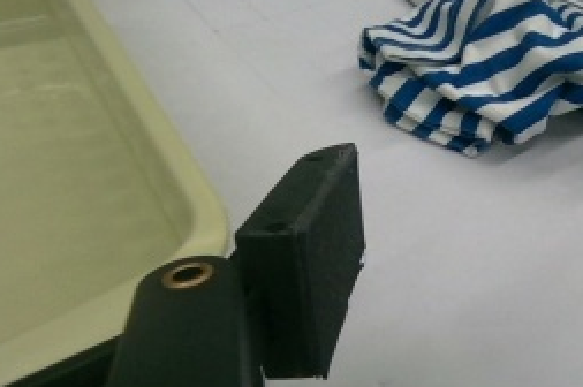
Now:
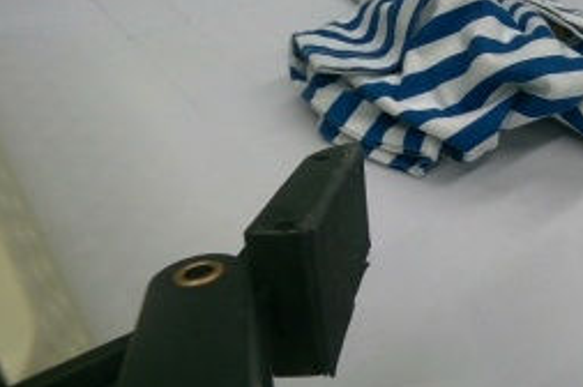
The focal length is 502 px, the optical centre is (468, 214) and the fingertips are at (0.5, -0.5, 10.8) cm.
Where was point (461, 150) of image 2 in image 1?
[513, 132]
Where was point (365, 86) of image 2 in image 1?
[427, 74]
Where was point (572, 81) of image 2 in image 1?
out of view
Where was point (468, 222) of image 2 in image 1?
[517, 197]
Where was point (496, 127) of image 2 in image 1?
[545, 113]
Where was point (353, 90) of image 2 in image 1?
[416, 78]
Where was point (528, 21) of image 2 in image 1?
[575, 20]
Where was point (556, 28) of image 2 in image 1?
out of view
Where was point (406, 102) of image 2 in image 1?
[464, 89]
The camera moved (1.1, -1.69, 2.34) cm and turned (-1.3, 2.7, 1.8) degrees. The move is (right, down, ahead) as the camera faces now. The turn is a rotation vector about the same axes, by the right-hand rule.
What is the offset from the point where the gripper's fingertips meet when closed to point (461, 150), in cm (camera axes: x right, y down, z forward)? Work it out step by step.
In image 1: (513, 132)
Lens distortion: small
Corrected for the turn = (513, 132) rotated by (1.3, -2.7, -1.8) degrees = (487, 120)
Disparity in y = 120 - 150 = -30 px
Pixels from centre = 120 - 214 = -94 px
Depth = (focal length * move down - pixels from centre * move ahead) / disparity = (502 * (-1.69) - (-94) * 2.34) / (-30) = (-848.38 - (-219.96)) / (-30) = -628.42 / (-30) = 20.9 cm
Right of the camera = (x - centre x) * depth / focal length = (461 - 468) * 20.9 / 502 = -0.3 cm
Down from the camera = (y - centre y) * depth / focal length = (150 - 214) * 20.9 / 502 = -2.7 cm
Offset = (right, down, depth) - fingertips = (-0.3, -2.7, 20.9) - (0.5, -0.5, 10.8) = (-0.8, -2.2, 10.1) cm
If I closed now, would that point be between the fingertips? no
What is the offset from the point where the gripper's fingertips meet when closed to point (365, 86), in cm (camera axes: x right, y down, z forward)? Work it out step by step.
In image 1: (427, 74)
Lens distortion: small
Corrected for the turn = (427, 74) rotated by (1.3, -2.7, -1.8) degrees = (398, 63)
Disparity in x = 398 - 365 = 33 px
Pixels from centre = 398 - 468 = -70 px
Depth = (focal length * move right - pixels from centre * move ahead) / disparity = (502 * 1.1 - (-70) * 2.34) / 33 = (552.2 - (-163.8)) / 33 = 716 / 33 = 21.7 cm
Right of the camera = (x - centre x) * depth / focal length = (365 - 468) * 21.7 / 502 = -4.5 cm
Down from the camera = (y - centre y) * depth / focal length = (86 - 214) * 21.7 / 502 = -5.5 cm
Offset = (right, down, depth) - fingertips = (-4.5, -5.5, 21.7) - (0.5, -0.5, 10.8) = (-5.0, -5.0, 10.9) cm
If I closed now, would that point be between the fingertips? no
